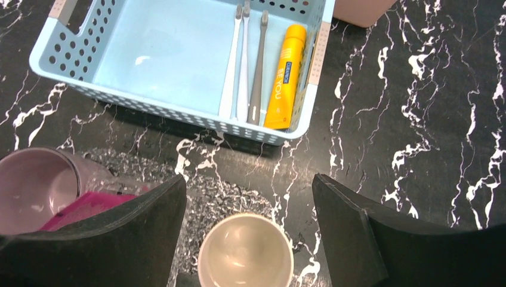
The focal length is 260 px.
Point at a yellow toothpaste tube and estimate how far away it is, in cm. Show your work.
Pixel: (285, 78)
Endpoints: (275, 74), (297, 79)
Apparent size = √((297 - 275)² + (79 - 74)²) = 23 px
Actual size ≈ 2.9 cm
Distance from the camera = focal length · actual size / apparent size = 260 · 2.9 / 23 = 32.8 cm
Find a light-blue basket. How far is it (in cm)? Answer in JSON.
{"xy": [149, 104], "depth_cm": 26.7}
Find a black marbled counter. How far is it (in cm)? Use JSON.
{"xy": [417, 119], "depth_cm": 36.3}
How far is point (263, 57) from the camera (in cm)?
36.2
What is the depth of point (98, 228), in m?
0.073
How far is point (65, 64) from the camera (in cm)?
29.6
